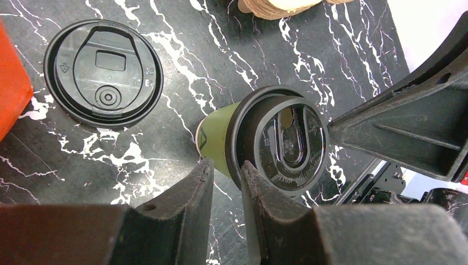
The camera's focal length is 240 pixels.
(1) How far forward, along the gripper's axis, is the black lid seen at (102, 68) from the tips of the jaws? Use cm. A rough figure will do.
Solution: Roughly 7 cm.
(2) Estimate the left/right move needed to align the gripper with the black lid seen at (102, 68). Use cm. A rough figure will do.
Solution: 10 cm to the left.
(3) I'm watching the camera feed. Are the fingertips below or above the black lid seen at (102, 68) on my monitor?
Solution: Below.
